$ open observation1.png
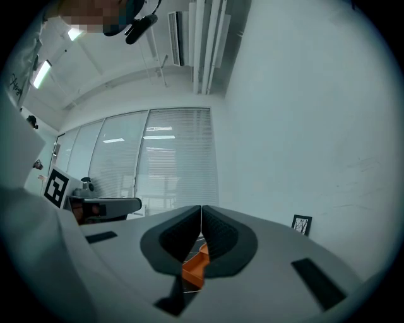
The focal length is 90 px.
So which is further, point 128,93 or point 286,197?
Point 128,93
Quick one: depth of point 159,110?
147 centimetres
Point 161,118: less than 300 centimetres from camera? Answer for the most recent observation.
Yes
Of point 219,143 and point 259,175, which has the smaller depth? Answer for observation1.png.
Point 259,175
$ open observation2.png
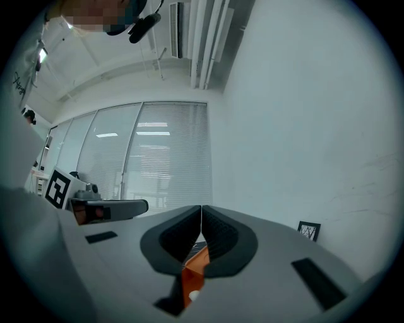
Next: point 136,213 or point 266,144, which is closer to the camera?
Point 136,213
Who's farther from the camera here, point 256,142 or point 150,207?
Point 150,207
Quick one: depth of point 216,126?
133 centimetres
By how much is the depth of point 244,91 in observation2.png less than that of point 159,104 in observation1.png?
65 centimetres
